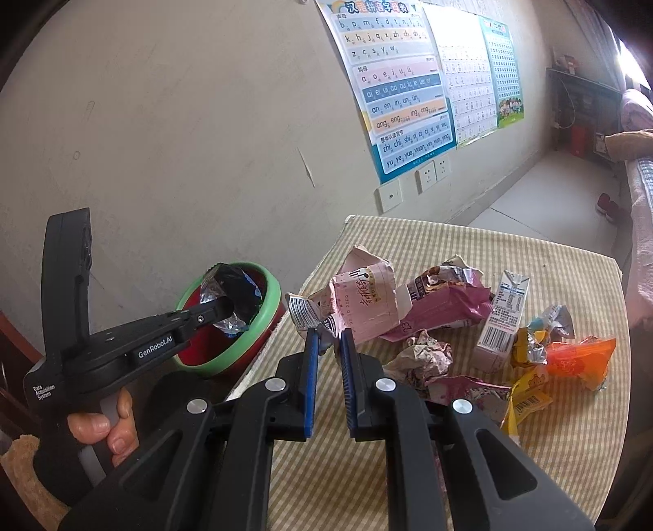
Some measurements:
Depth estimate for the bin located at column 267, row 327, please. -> ~35.4 centimeters
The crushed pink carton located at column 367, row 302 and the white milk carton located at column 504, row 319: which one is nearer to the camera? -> the crushed pink carton
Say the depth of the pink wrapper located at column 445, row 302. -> ~25.4 centimeters
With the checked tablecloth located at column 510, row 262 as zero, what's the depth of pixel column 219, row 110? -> ~9.2 centimeters
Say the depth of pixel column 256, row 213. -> ~56.1 centimeters
